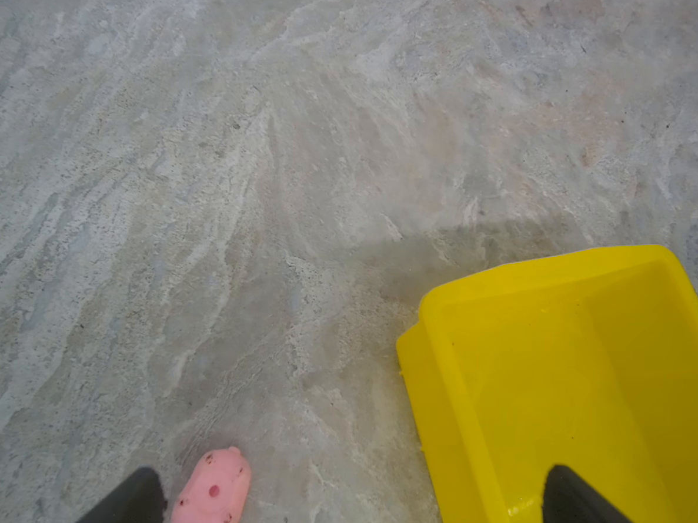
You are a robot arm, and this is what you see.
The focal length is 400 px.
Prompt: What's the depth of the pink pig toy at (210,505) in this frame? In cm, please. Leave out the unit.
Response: 18

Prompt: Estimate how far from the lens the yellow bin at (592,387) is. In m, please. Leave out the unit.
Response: 0.27

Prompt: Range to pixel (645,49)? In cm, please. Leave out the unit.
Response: 44

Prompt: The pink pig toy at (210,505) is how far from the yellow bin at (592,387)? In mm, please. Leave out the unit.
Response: 251

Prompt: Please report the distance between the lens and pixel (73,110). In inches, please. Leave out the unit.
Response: 10

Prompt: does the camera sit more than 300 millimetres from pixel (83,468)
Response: no

